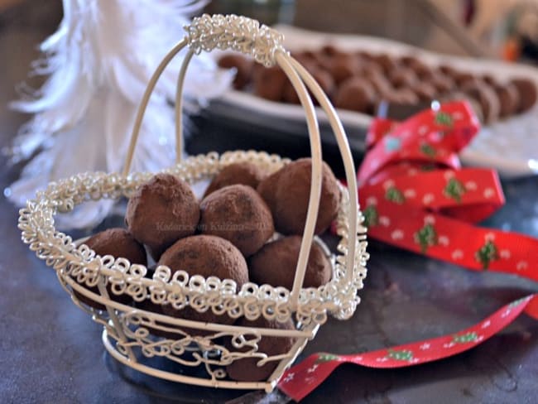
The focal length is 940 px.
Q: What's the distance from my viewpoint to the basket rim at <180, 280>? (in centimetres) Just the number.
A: 31.4
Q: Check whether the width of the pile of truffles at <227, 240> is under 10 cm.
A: Yes.
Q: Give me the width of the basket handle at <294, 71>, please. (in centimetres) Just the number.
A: 7.0
